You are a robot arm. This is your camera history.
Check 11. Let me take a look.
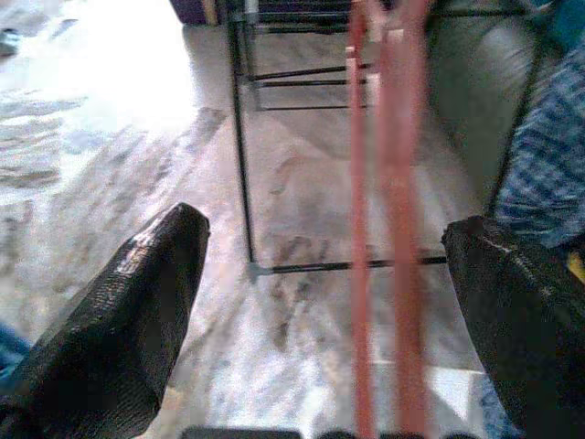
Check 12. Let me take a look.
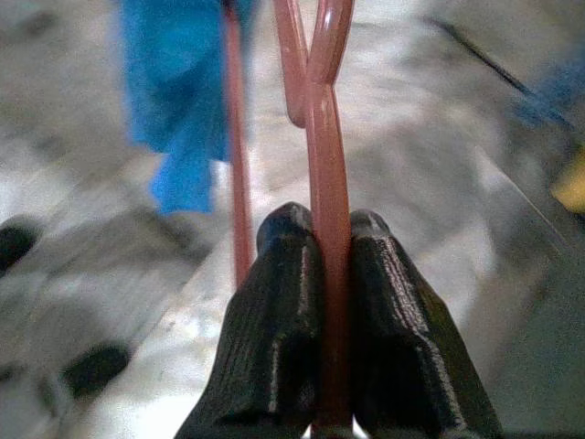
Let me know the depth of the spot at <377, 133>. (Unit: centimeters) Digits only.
90.7

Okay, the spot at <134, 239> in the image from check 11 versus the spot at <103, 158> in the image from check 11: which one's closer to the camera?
spot at <134, 239> in the image from check 11

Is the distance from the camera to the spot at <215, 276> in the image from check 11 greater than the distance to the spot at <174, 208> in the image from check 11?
yes

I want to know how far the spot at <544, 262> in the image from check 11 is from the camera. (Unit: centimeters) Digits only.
6.9

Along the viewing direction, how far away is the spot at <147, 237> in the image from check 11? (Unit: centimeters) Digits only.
7.6

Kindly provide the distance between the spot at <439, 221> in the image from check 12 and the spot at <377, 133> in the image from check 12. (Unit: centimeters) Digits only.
26.2

